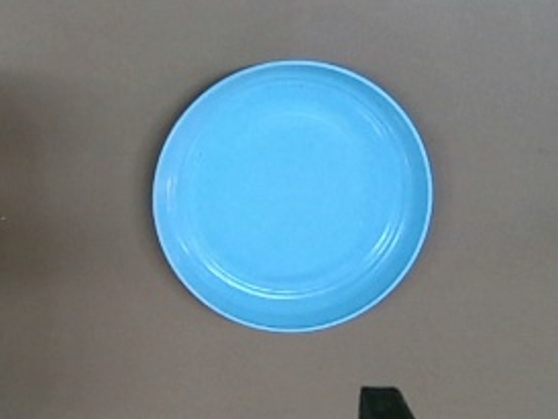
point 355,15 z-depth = 56.3 cm
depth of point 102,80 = 55.2 cm
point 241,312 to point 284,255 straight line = 5.2 cm
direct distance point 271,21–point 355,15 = 6.0 cm
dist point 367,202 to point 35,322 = 26.4 cm
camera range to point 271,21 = 55.7 cm
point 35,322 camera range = 59.3 cm
